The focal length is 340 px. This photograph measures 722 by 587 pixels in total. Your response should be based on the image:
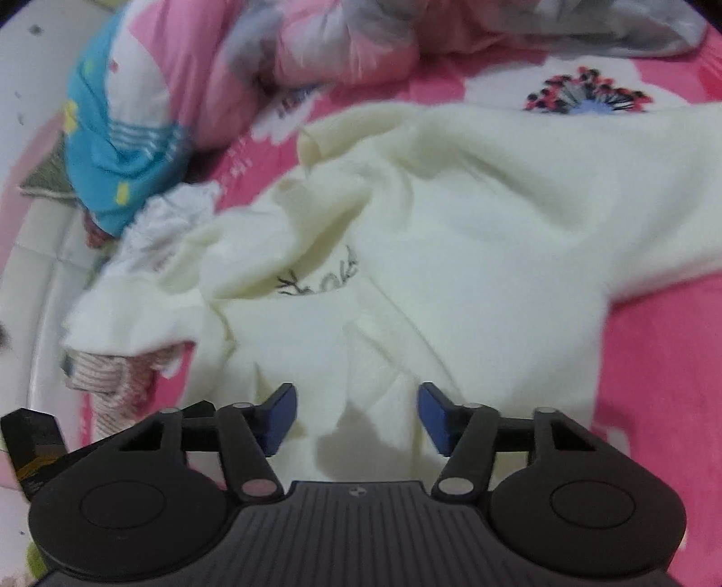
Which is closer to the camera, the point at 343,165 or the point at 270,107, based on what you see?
the point at 343,165

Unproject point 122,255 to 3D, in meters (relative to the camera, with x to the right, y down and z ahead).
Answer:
(-0.427, -0.101, 0.496)

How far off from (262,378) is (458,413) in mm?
249

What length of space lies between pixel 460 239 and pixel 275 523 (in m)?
0.222

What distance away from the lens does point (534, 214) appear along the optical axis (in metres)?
0.195

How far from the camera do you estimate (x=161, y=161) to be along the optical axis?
0.510 metres

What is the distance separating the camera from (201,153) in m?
0.577

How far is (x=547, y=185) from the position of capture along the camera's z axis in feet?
0.593

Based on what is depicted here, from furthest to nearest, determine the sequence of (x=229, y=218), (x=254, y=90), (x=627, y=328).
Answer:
(x=254, y=90)
(x=229, y=218)
(x=627, y=328)

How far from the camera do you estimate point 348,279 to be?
0.292 meters

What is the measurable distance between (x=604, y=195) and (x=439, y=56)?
0.882 ft

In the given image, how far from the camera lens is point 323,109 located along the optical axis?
0.419 metres

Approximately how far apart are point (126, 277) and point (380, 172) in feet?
1.464

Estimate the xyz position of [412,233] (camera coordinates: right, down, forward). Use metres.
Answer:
(0.041, -0.061, 0.260)

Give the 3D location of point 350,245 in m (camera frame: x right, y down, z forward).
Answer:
(-0.008, -0.059, 0.297)

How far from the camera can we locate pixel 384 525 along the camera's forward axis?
4.8 centimetres

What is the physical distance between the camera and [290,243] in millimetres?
300

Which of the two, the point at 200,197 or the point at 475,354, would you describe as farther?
the point at 200,197

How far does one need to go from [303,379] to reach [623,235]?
0.853 ft

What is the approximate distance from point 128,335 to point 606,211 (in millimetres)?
584

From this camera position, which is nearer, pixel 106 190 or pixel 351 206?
pixel 351 206

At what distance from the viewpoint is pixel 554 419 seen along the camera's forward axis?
0.262 feet

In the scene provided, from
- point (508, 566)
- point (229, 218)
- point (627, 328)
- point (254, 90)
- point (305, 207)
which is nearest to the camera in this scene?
point (508, 566)
